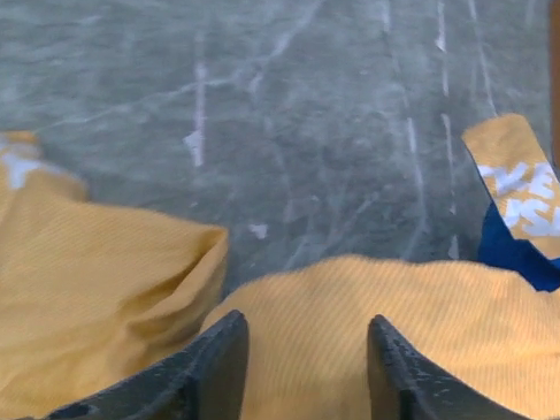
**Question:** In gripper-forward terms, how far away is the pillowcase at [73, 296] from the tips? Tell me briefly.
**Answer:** Still 8.0 centimetres.

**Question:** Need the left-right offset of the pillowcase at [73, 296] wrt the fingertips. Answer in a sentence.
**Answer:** That's 13.8 centimetres to the left.

